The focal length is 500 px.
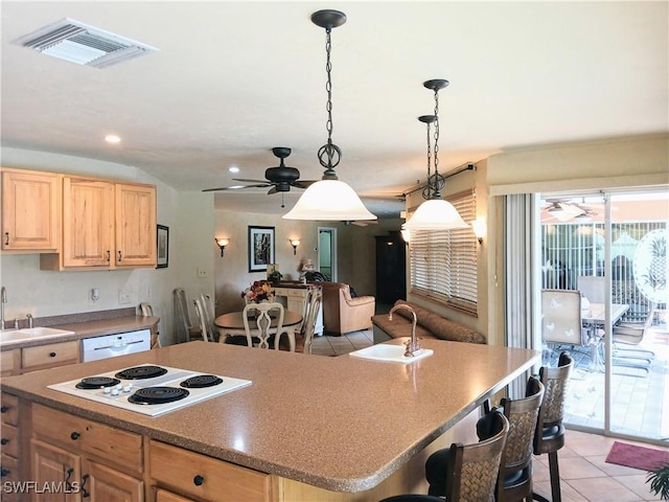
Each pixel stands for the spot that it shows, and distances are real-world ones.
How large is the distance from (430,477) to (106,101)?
2.63 metres

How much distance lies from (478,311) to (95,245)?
3.59 m

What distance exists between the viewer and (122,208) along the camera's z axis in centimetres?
460

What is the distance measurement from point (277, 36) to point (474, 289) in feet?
12.1

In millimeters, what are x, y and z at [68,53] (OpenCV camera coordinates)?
(-1155, -855, 2162)

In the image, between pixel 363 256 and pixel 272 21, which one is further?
pixel 363 256

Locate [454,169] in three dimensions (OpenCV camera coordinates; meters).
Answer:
(1.27, -0.86, 5.30)

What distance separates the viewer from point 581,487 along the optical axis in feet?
10.8

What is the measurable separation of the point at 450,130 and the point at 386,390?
2.15 metres

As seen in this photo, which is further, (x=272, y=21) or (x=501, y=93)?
(x=501, y=93)

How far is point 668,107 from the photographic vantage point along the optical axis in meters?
3.02

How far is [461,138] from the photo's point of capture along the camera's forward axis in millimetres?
3855

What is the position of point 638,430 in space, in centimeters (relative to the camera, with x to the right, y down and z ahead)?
(250, 147, 409)

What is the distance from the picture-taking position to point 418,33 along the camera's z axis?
6.52ft

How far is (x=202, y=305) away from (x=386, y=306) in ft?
25.6

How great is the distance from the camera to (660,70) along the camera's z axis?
2428 millimetres

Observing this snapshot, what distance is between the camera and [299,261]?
1220 centimetres

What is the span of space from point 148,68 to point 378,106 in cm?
131

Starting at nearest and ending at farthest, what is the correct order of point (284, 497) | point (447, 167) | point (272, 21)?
1. point (284, 497)
2. point (272, 21)
3. point (447, 167)

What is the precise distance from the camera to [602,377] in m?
4.35

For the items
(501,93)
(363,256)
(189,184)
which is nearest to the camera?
(501,93)

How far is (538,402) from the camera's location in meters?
2.03

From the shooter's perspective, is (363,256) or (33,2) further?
(363,256)
